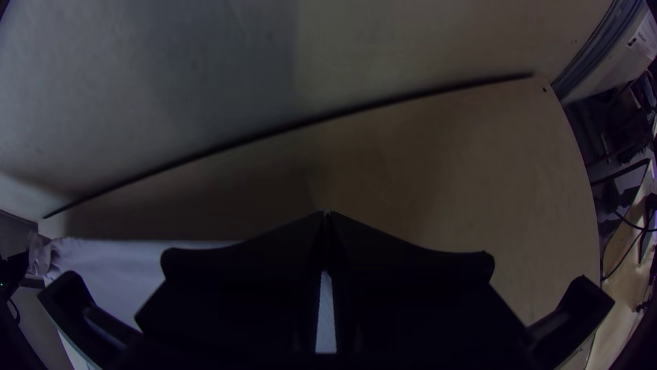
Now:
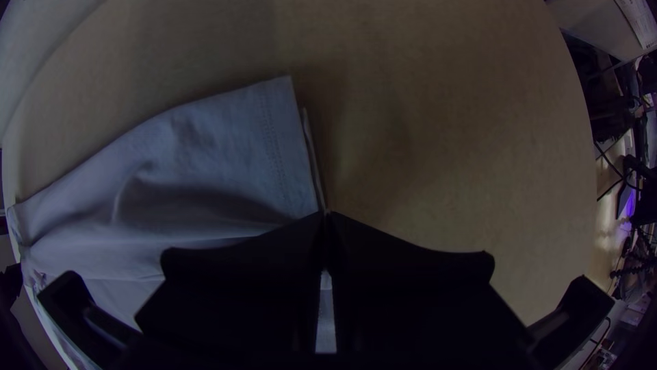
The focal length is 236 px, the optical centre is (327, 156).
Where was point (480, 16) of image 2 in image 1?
[510, 231]
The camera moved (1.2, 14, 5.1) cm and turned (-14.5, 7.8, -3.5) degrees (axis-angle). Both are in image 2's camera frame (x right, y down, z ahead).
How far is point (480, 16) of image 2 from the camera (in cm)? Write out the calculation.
In image 1: (510, 231)
Lens distortion: too large to triangulate
Depth by eye ≈ 13.0 cm
